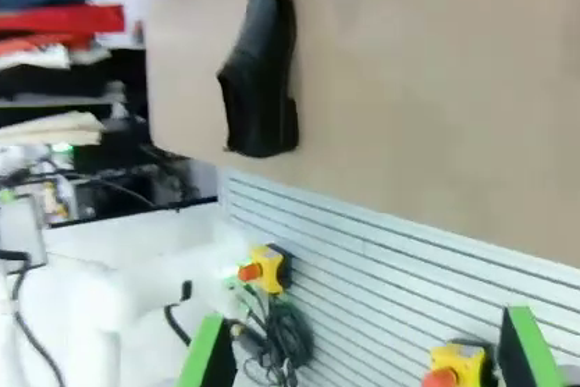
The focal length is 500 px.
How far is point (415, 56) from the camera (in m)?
0.531
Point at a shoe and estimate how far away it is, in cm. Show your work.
Pixel: (253, 77)
Opposite edges: (225, 62), (291, 61)
Apparent size = √((291 − 225)² + (62 − 61)²) = 66 px
Real size ≈ 9.1 cm
Distance = focal length × real size / apparent size = 500 × 9.1 / 66 = 68.9 cm
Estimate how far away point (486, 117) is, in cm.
47.8
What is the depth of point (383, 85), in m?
0.574
